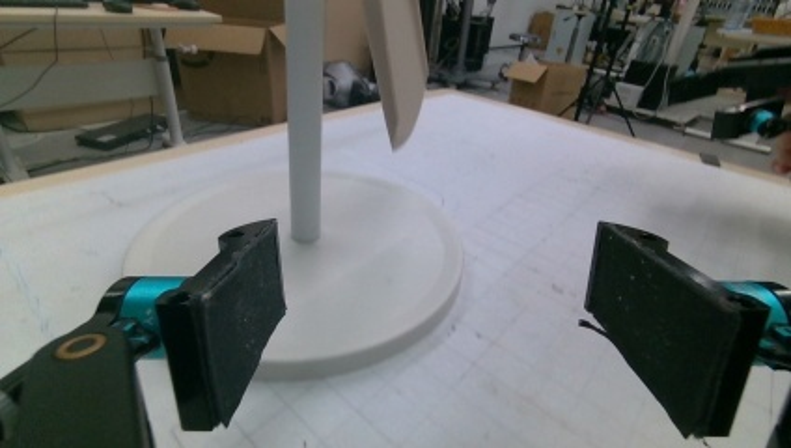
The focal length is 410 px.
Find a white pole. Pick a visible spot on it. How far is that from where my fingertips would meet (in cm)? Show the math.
Where the fingertips would meet: pixel (430, 250), depth: about 11.4 cm
White pole: pixel (308, 165), depth: about 23.8 cm
Ahead = object depth - fingertip depth = 23.8 - 11.4 = 12.4 cm
Right of the fingertips: about -6.1 cm
Down from the fingertips: about -4.2 cm
Total distance = sqrt(ahead^2 + right^2 + down^2) = sqrt(12.4^2 + (-6.1)^2 + (-4.2)^2) = 14.4 cm
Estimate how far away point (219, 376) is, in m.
0.07
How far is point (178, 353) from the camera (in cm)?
6.6
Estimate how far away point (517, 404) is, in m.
0.19
